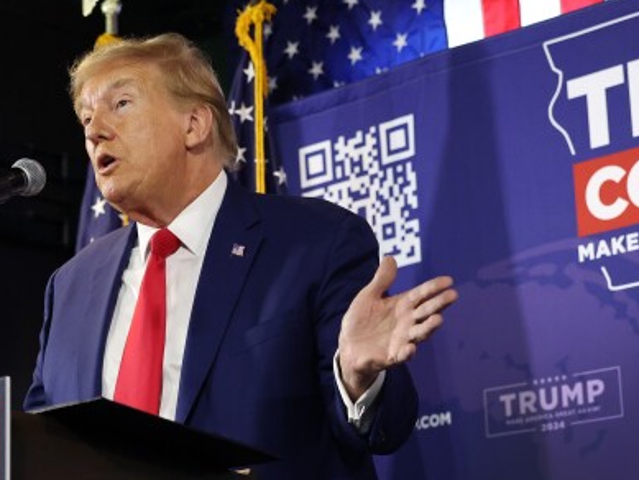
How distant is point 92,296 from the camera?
2456 millimetres

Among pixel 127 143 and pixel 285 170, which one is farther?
pixel 285 170

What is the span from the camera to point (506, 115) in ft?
13.3

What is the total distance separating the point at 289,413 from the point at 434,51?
2491 millimetres

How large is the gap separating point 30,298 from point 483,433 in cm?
193

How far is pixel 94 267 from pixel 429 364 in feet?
5.51

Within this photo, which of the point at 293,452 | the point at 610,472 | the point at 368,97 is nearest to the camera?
the point at 293,452

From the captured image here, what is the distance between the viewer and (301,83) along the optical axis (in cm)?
495

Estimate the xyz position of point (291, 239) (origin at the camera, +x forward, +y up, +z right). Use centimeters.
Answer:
(238, 0, -4)

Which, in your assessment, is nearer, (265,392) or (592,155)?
(265,392)

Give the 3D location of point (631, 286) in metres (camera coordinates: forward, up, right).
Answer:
(3.70, -0.11, 0.76)

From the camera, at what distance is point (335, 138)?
175 inches

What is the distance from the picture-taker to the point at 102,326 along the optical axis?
2371 millimetres

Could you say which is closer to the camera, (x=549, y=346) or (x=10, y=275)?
(x=549, y=346)

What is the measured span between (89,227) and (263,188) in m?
0.61

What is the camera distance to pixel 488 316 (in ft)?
13.0

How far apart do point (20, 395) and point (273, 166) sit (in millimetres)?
1003

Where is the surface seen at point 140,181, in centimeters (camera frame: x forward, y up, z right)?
(252, 10, -30)

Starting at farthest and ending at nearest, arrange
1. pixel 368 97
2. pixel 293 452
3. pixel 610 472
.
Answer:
1. pixel 368 97
2. pixel 610 472
3. pixel 293 452

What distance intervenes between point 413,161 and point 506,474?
93 cm

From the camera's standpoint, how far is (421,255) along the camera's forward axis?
4170 millimetres

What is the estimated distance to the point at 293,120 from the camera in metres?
4.57

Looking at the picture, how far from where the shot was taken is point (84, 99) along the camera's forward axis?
2.66 meters
